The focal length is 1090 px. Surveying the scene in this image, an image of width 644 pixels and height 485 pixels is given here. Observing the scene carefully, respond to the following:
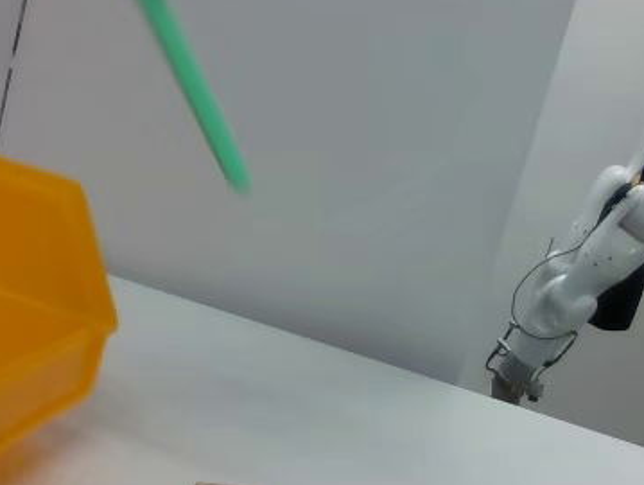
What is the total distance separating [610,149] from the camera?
2.459 metres

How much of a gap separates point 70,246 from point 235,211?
1.054 ft

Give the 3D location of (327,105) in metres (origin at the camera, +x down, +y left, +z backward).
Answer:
(-0.101, -0.004, -0.802)

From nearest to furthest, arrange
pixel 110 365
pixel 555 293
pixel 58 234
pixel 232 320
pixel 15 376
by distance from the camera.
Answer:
pixel 15 376, pixel 58 234, pixel 110 365, pixel 232 320, pixel 555 293

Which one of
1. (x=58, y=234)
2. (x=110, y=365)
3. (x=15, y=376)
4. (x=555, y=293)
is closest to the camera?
(x=15, y=376)

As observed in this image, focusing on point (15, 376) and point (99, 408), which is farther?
point (99, 408)

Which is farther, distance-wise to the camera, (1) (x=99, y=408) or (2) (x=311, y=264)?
(2) (x=311, y=264)

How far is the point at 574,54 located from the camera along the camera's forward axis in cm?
247.7

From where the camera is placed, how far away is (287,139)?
2.654ft

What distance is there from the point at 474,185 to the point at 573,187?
174.6cm

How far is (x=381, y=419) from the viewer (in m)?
0.667

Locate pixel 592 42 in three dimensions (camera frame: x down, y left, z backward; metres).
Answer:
(-0.440, -0.591, -2.465)

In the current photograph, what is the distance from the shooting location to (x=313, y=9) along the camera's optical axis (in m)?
0.795

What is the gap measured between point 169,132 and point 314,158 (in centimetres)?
11.3

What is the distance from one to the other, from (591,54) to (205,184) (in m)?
1.817

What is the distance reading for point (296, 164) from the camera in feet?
2.659

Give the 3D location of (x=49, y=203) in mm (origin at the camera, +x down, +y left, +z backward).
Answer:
(-18, 127, -503)

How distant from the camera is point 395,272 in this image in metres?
0.811

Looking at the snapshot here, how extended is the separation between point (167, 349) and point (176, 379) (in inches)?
2.11

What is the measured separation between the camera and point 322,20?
0.795m

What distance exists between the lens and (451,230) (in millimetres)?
802

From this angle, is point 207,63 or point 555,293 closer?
point 207,63

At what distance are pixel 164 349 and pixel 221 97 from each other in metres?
0.217
